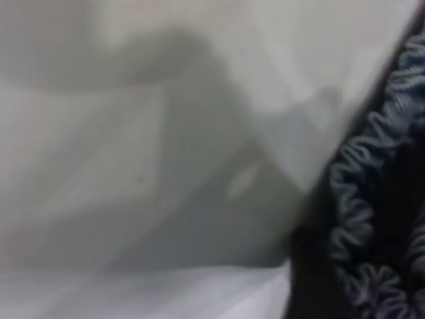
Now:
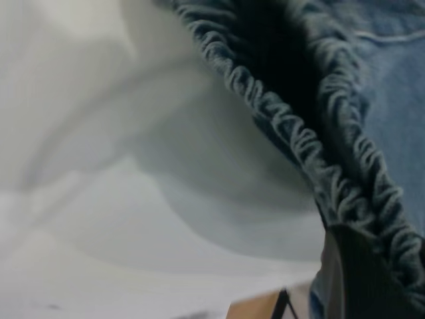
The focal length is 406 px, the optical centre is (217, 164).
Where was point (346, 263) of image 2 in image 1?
on the gripper
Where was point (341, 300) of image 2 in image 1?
on the gripper
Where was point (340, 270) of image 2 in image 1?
on the gripper
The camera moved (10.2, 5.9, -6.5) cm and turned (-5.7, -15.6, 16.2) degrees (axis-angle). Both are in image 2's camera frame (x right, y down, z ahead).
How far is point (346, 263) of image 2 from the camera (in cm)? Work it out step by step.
In image 1: it moves with the camera, so can't triangulate
Depth by eye: about 10.2 cm
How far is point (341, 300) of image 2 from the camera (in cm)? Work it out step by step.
In image 1: it moves with the camera, so can't triangulate
Depth by eye: about 8.9 cm
